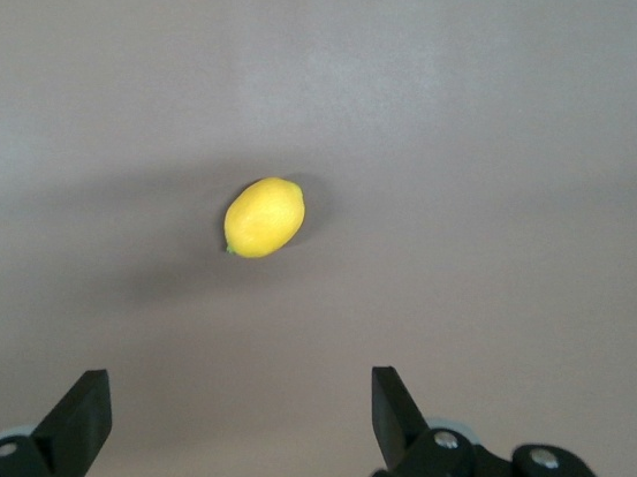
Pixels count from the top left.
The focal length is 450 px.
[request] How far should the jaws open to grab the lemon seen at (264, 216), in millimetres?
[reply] 68 mm
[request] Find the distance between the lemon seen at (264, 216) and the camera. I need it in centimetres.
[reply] 38.4 cm
